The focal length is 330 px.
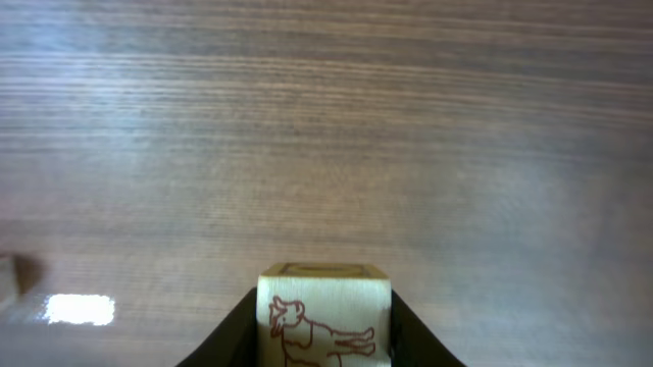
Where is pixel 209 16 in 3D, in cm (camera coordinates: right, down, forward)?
(-5.8, -8.5, 16.8)

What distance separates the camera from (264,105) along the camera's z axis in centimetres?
17.7

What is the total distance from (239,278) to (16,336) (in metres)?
0.146

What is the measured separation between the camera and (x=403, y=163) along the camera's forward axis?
18.4cm

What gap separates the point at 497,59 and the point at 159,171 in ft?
0.632

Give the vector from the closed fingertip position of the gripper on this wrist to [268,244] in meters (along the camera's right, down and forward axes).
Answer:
(-0.031, 0.001, 0.098)

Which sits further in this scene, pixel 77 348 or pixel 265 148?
pixel 77 348

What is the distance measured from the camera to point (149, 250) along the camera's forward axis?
0.634ft

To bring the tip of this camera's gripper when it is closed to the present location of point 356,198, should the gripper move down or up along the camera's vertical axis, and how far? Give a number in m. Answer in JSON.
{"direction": "up", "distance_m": 0.026}

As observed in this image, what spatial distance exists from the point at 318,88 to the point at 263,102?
0.100 feet

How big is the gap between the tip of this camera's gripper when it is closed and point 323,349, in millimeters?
18

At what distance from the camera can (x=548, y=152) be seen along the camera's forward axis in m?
0.183

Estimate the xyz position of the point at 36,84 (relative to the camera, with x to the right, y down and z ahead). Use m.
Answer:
(-0.153, -0.053, 0.174)

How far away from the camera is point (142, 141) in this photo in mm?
181

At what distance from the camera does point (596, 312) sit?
7.98 inches

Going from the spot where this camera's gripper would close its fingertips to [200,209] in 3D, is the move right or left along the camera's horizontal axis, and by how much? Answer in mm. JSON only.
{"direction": "left", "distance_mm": 70}

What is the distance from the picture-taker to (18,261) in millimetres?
195

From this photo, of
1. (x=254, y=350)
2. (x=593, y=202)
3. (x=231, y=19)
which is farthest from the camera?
(x=593, y=202)

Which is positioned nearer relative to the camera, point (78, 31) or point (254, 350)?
point (254, 350)

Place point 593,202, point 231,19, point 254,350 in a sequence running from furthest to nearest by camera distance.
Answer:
point 593,202
point 231,19
point 254,350

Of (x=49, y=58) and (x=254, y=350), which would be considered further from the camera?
(x=49, y=58)

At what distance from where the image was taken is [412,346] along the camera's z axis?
0.063m

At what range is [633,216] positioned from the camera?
191 mm

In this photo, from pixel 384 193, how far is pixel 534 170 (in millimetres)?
85

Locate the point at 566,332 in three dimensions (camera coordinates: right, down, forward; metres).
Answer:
(0.152, 0.094, 0.205)

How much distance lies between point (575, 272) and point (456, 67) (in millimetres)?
143
